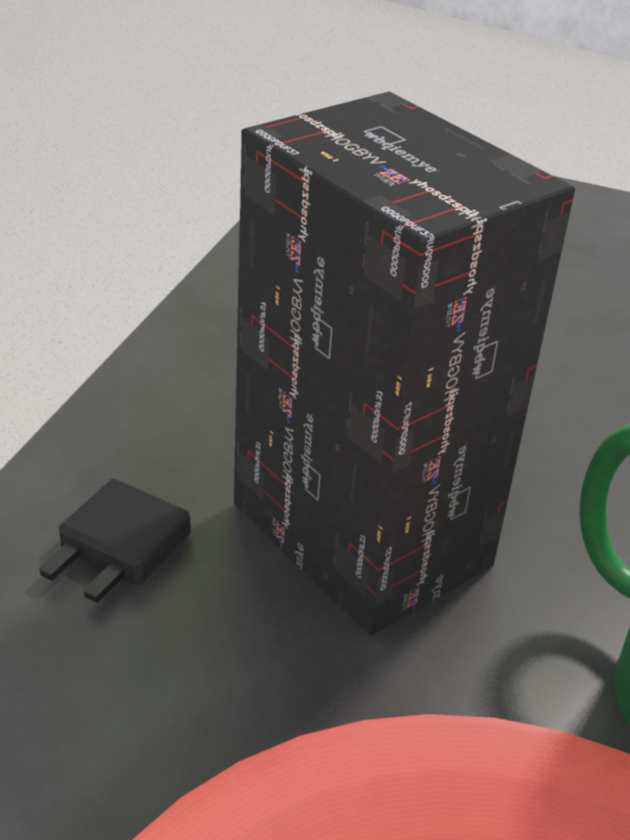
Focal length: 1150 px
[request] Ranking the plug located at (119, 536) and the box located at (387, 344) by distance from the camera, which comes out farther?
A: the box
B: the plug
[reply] B
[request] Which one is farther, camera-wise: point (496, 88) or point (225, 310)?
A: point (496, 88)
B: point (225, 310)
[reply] A
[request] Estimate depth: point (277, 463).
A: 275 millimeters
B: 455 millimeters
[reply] B
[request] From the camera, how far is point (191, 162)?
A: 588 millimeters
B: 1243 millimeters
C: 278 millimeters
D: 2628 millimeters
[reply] D
